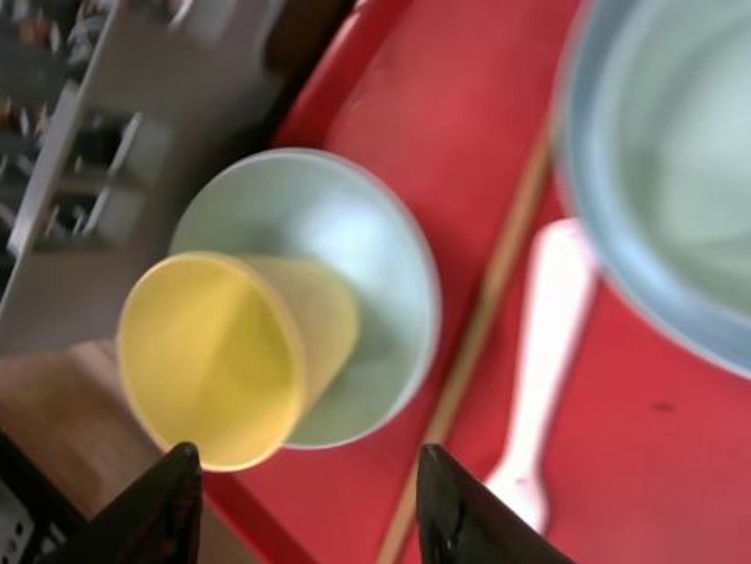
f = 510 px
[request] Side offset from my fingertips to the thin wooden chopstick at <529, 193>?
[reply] 86 mm to the right
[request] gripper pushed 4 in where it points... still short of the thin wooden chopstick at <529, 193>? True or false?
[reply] True
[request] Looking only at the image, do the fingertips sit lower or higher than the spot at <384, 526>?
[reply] Higher
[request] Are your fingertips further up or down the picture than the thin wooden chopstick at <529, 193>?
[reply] Down
